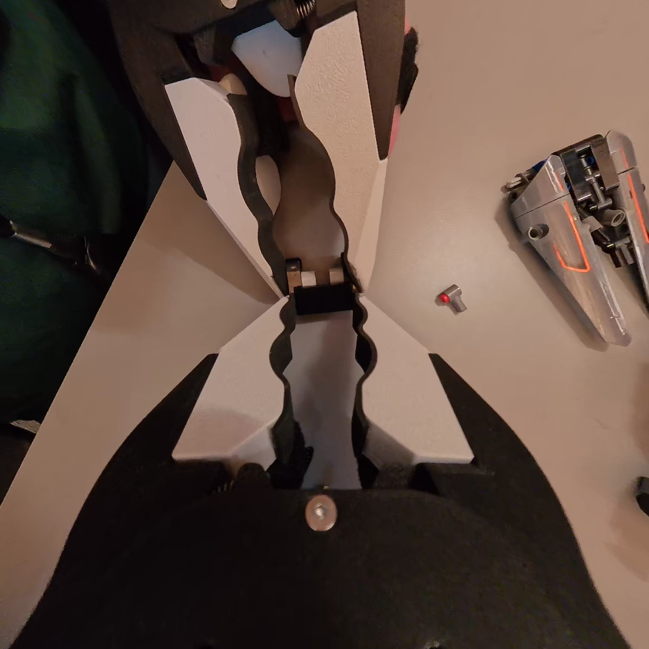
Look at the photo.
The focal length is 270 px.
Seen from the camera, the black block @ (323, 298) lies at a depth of 148 millimetres.
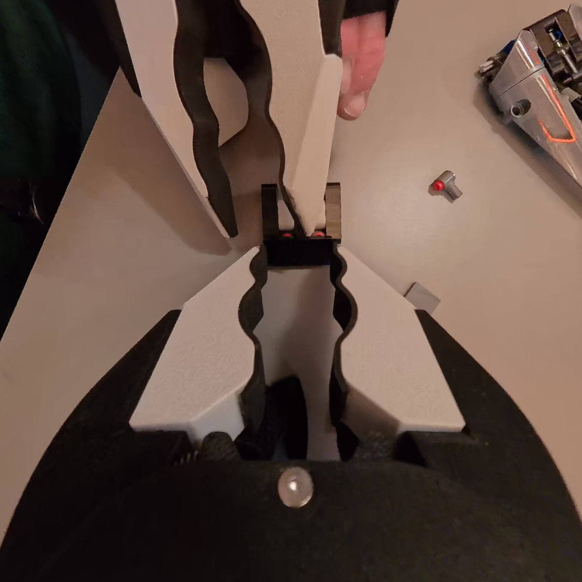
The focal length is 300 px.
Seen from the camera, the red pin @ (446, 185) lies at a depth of 157 millimetres.
